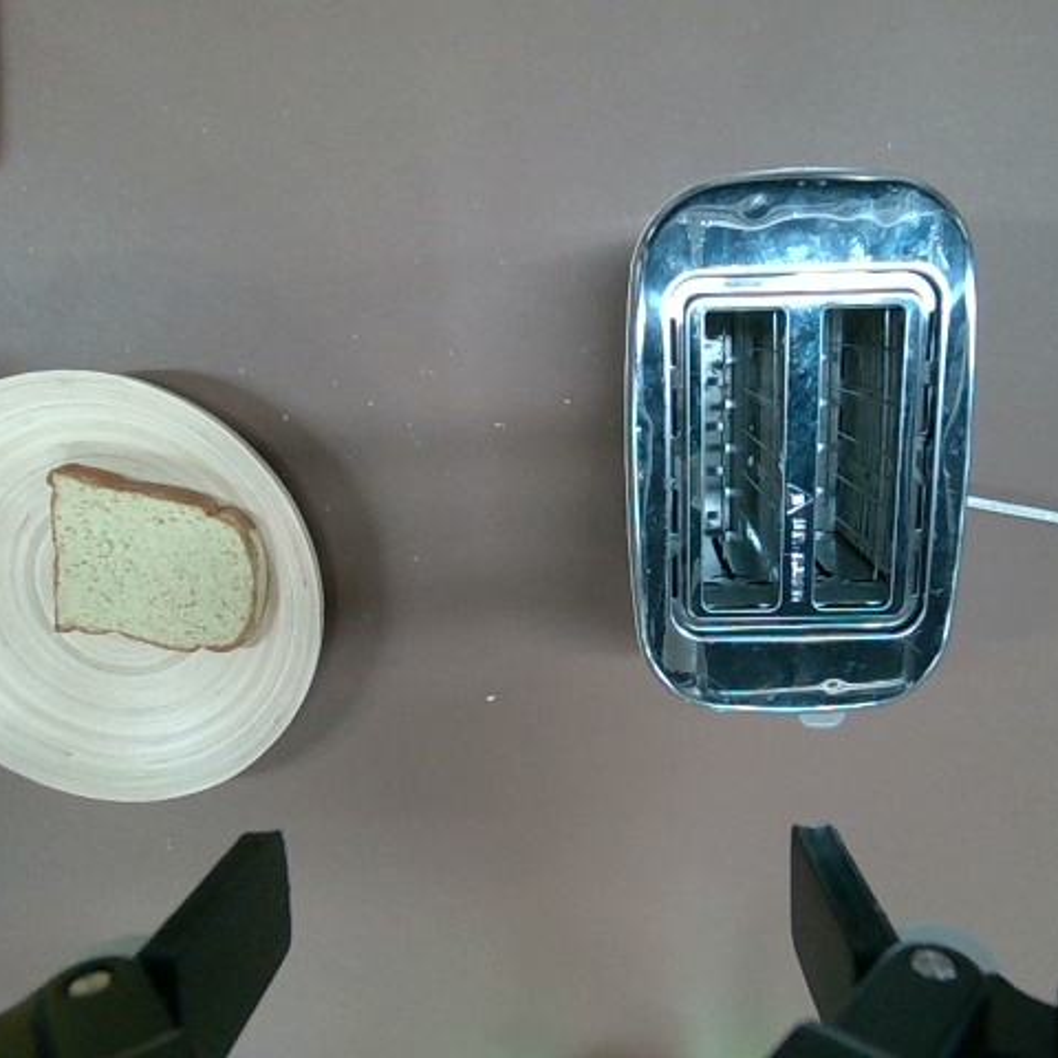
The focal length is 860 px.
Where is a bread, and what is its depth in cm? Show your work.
Location: (162, 567)
Endpoints: (55, 545), (264, 579)
Size in the image = sqrt((264 - 55)**2 + (579 - 545)**2) = 212 px
Physical size ~ 14.7 cm
Distance = focal length * physical size / size in the image = 860 * 14.7 / 212 = 59.6 cm
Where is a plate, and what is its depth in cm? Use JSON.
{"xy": [113, 717], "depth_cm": 61.2}
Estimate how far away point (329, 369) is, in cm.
56.7
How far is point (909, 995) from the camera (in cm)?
9.8
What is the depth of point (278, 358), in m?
0.567
